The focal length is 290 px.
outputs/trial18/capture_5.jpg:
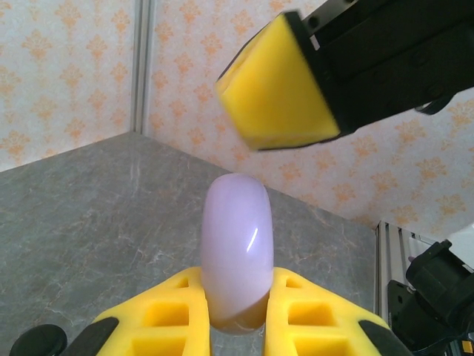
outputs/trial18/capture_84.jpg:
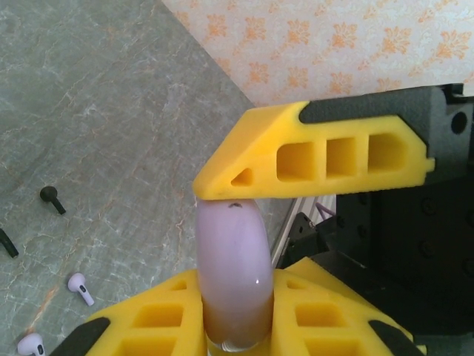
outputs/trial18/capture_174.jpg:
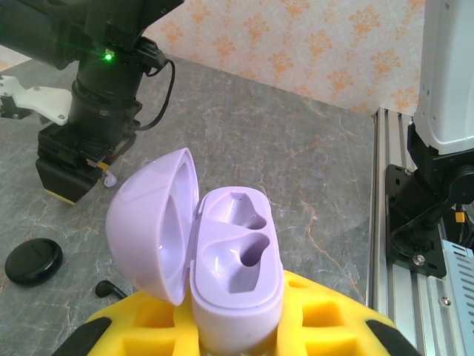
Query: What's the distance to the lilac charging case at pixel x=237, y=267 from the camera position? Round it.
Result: That's 7cm.
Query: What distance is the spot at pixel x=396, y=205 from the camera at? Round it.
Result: 42cm, roughly.
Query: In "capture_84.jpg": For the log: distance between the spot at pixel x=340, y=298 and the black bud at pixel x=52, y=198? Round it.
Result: Straight line: 31cm.
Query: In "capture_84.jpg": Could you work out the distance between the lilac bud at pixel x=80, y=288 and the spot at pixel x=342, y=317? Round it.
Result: They're about 28cm apart.
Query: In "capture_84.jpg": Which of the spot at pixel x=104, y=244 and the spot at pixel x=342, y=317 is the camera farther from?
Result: That's the spot at pixel x=104, y=244.
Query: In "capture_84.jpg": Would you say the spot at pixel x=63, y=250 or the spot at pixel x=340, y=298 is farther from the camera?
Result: It's the spot at pixel x=63, y=250.
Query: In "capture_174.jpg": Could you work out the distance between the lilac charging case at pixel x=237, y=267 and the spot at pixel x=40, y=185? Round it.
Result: Approximately 39cm.
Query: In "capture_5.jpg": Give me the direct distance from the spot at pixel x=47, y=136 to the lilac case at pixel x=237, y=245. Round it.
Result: Estimated: 72cm.
